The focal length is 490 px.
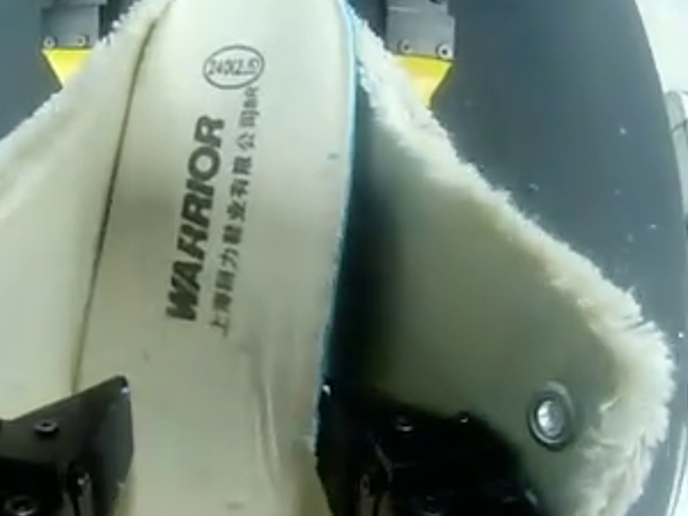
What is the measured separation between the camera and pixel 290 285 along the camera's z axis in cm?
10.7

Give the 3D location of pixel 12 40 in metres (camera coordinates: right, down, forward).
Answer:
(-0.130, -0.088, 0.147)

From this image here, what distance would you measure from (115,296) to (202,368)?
0.089 feet

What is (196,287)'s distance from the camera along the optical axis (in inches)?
4.18

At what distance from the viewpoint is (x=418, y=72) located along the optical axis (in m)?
0.148

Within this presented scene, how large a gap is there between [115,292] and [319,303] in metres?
0.048

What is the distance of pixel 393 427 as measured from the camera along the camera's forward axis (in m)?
0.092

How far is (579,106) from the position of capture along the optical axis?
17.9 cm

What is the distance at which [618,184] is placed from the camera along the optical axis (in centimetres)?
17.7

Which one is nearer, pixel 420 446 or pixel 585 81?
pixel 420 446

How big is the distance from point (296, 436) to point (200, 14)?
11.1cm

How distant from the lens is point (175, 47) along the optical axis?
115 mm

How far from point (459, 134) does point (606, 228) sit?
72mm

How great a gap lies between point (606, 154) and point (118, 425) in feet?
0.642

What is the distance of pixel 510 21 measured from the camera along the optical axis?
0.179 meters

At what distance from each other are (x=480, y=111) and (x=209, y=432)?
0.462 ft

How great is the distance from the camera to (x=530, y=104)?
0.175 metres

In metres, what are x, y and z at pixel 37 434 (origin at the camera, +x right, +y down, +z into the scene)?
(-0.054, 0.035, 0.072)

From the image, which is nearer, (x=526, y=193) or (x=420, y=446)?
(x=420, y=446)

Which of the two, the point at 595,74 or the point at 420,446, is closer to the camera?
the point at 420,446

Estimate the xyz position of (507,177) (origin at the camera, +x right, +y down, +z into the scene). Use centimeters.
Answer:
(6.1, -2.7, 16.8)
